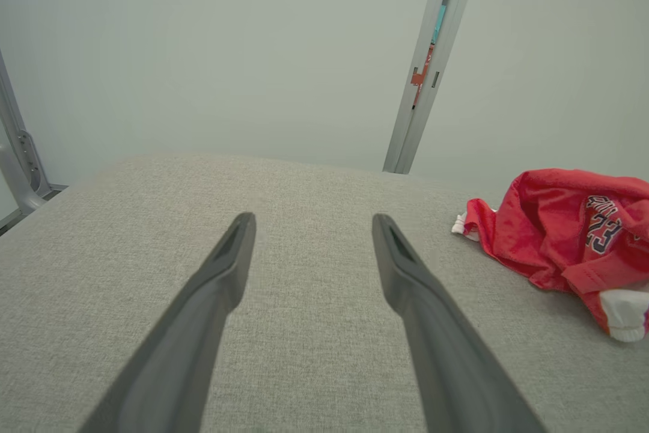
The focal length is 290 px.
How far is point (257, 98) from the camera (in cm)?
70.6
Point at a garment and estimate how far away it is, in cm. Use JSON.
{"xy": [575, 234], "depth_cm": 24.9}
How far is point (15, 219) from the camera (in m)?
0.722
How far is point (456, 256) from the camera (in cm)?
29.6
